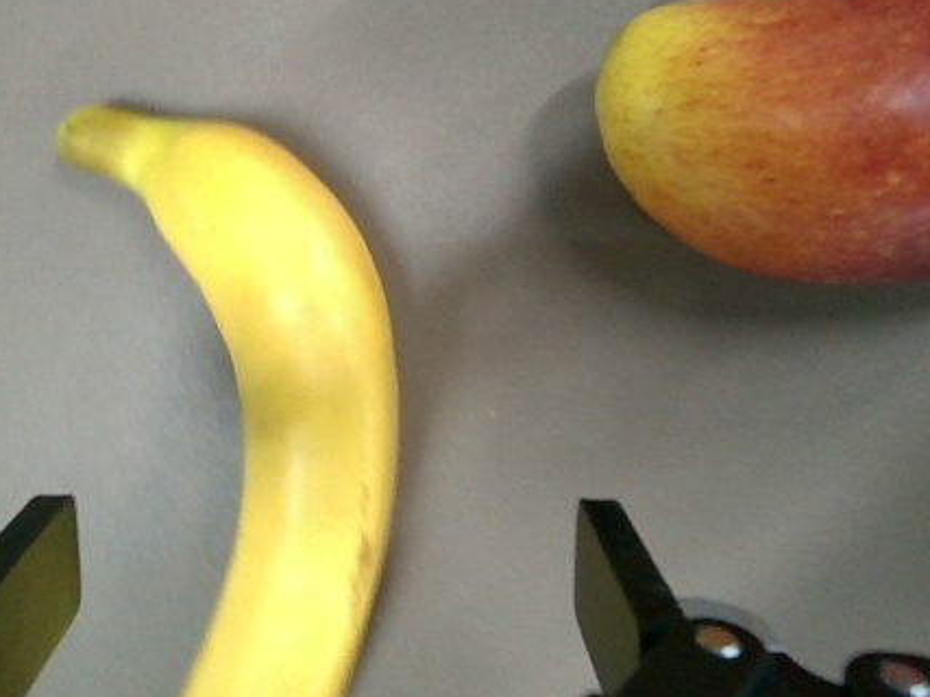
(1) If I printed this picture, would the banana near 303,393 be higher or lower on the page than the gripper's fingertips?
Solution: Higher.
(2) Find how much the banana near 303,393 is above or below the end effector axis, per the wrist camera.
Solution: Up: 2.4 centimeters.
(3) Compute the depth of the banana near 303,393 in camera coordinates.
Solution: Roughly 18.4 centimeters.
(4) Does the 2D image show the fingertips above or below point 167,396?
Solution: Below.
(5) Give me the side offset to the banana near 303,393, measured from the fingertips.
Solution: Left: 0.6 centimeters.
